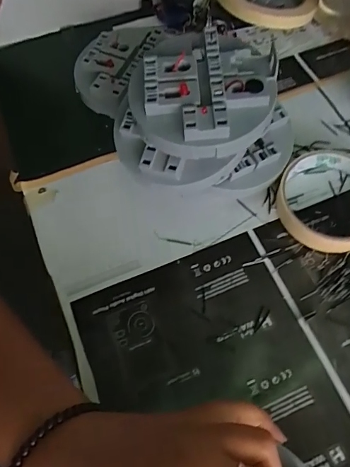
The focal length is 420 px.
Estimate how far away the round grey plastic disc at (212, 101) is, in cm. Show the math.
Edges: (127, 92), (276, 92)
Real size ≈ 10.4 cm
Apparent size = 276 − 127 = 149 px
Distance = focal length × real size / apparent size = 420 × 10.4 / 149 = 29.3 cm
